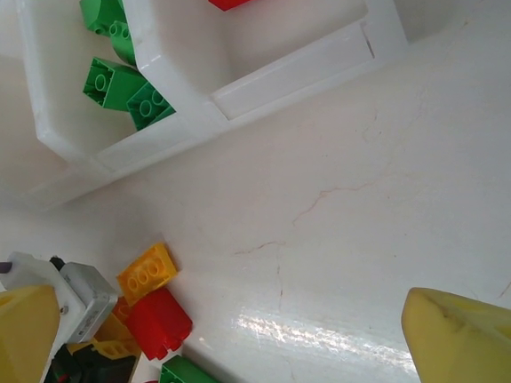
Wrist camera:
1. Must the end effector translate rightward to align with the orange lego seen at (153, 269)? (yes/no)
no
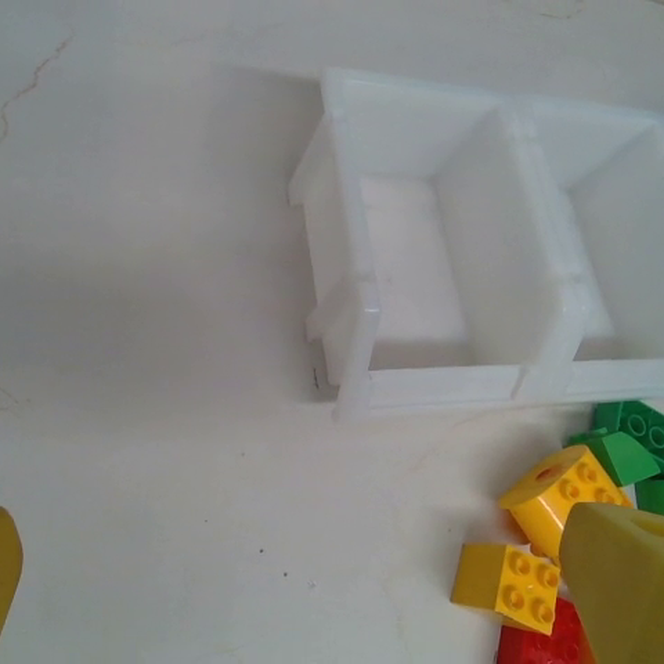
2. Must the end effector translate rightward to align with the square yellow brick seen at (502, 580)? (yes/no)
yes
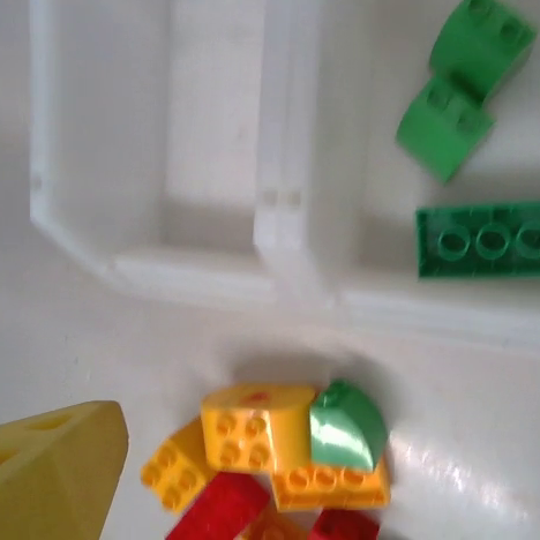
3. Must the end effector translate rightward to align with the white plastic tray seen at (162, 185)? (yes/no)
no
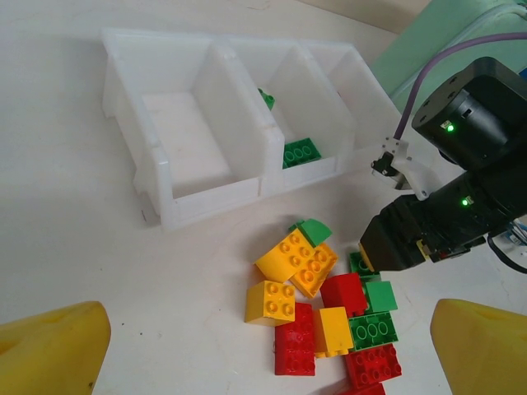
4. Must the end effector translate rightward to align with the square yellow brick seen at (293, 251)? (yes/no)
yes
